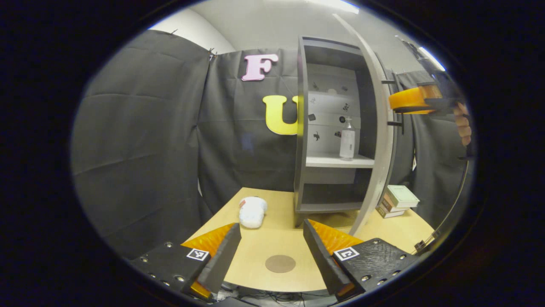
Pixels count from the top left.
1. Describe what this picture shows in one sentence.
A wide-angle view shows a two-fingered gripper over a light wooden table with a grey cabinet standing open, some stacked books and a white object, with dark curtains and large letters behind.
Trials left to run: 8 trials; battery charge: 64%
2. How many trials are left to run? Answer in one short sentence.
There are 8 trials left to run.
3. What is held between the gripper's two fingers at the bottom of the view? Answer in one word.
Nothing
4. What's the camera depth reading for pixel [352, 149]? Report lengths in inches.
It's 19.0 in away.
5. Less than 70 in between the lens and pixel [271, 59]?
Yep.
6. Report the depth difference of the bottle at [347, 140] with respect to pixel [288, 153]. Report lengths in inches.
About -15.7 in.
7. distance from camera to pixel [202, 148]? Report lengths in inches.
I'd estimate 35.7 in.
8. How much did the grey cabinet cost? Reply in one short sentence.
I can't tell the cabinet's price from the photo.
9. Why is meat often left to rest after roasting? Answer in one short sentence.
Resting helps the meat keep its juices when it is cut.
